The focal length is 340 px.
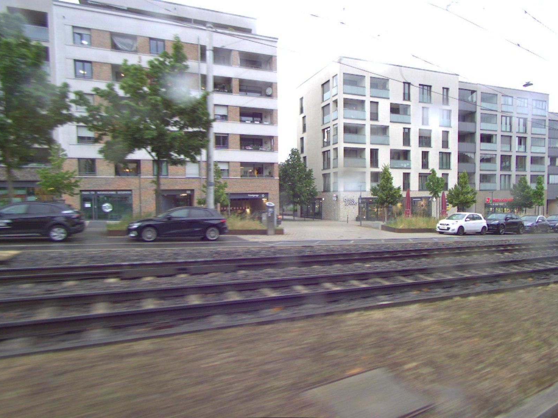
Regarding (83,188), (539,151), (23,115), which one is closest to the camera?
(23,115)

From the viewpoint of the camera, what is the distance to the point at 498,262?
9.64 metres

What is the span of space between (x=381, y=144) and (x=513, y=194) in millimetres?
18086

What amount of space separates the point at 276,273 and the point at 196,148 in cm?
1135

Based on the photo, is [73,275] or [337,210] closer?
[73,275]

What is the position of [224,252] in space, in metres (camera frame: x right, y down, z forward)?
(-1.66, 1.26, 10.37)

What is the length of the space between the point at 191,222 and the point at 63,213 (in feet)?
15.8

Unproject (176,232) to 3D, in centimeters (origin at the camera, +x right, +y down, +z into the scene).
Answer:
(-439, 96, 1481)

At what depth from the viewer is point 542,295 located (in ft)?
17.0

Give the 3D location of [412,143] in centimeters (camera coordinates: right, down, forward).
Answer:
(1795, -846, 4598)

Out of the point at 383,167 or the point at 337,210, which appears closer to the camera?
the point at 383,167

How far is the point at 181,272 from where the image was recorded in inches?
284

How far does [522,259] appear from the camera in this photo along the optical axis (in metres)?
10.3

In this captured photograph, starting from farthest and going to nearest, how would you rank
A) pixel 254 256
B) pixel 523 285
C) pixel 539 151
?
pixel 539 151 → pixel 254 256 → pixel 523 285

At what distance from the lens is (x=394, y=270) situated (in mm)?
7757

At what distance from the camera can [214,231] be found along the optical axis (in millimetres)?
15471

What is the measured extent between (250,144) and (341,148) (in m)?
11.4

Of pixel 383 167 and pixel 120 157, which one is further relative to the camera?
pixel 383 167

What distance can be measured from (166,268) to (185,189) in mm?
29874

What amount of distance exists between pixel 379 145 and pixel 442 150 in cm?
1092

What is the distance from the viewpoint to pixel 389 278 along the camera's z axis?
712 cm

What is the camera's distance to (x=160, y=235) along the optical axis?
14.5 metres

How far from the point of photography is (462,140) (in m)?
51.8
